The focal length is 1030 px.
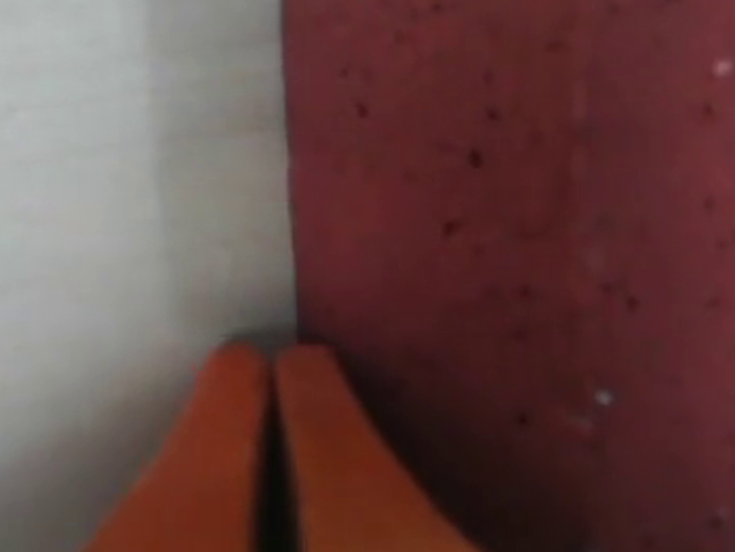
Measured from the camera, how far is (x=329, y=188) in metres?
0.114

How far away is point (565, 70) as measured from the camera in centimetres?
8.4

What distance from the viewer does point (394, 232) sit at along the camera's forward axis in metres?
0.105

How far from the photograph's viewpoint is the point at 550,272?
8.9cm

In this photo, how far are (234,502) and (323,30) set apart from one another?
5.1 cm

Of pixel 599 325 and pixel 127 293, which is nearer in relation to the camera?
pixel 599 325

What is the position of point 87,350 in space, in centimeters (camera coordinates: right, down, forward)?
(-3.1, 0.8, 11.5)

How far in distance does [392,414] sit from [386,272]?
0.015 meters

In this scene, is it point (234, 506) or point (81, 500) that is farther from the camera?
point (81, 500)

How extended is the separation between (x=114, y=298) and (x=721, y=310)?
0.204 feet

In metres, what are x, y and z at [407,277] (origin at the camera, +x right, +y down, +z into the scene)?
(0.004, 0.000, 0.104)

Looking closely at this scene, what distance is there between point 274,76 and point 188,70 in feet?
0.037

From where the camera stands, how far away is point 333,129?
112 mm

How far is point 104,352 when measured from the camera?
0.382 ft

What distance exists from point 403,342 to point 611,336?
0.077ft

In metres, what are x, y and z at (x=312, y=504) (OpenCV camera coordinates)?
(-0.004, 0.018, 0.085)

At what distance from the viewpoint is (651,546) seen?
96mm

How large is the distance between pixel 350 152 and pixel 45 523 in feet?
0.175

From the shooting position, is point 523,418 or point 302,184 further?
point 302,184

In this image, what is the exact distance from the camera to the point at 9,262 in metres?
0.108

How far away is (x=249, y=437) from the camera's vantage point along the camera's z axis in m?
0.095
